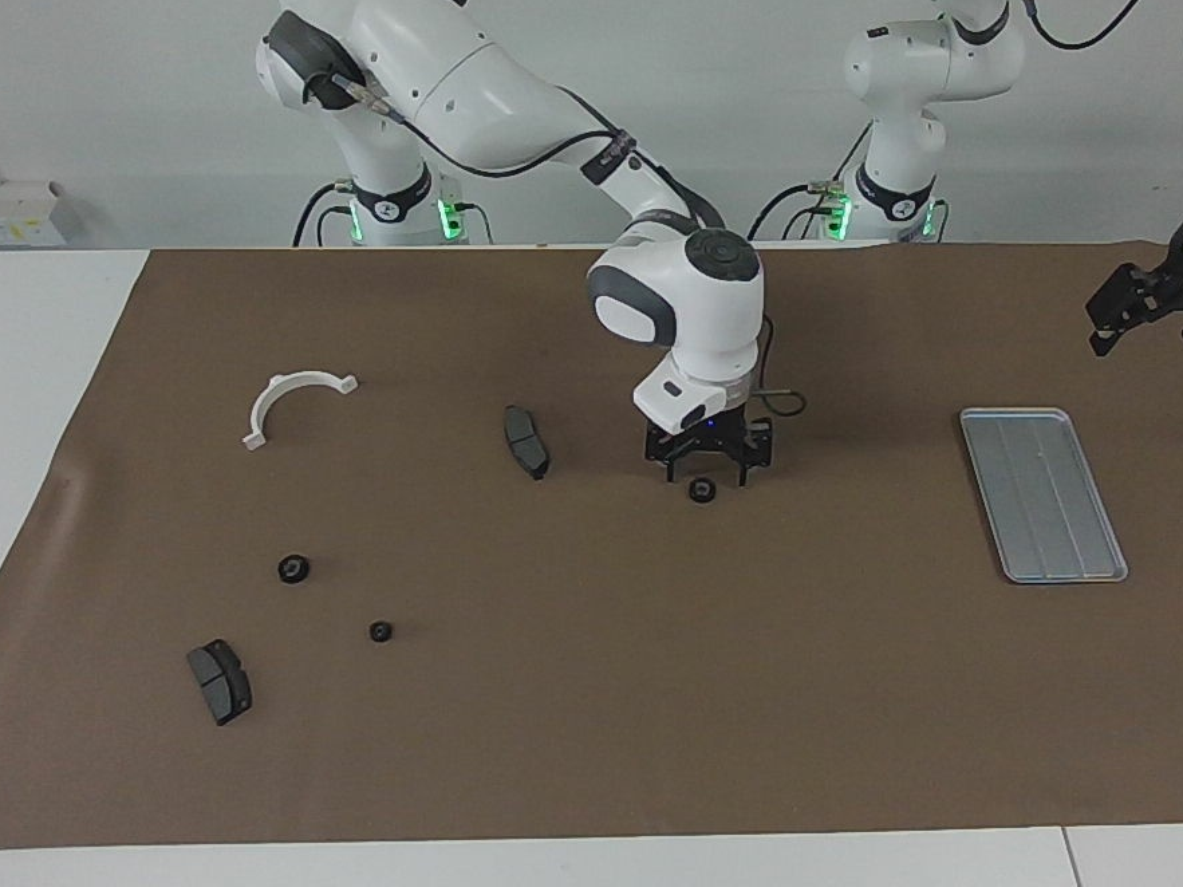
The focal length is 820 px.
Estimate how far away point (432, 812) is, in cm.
78.6
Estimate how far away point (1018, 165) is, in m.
1.946
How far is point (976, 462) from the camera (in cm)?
101.6
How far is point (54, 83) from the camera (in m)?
1.666
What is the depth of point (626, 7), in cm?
159.6
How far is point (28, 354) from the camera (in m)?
1.097
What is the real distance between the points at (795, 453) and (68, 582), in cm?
84.5
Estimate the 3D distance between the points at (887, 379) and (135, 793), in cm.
96.1
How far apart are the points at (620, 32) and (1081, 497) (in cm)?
121.7
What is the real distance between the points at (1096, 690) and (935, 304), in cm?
54.4
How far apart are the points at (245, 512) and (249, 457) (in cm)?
8.0
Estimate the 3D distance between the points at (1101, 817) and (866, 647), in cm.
26.2
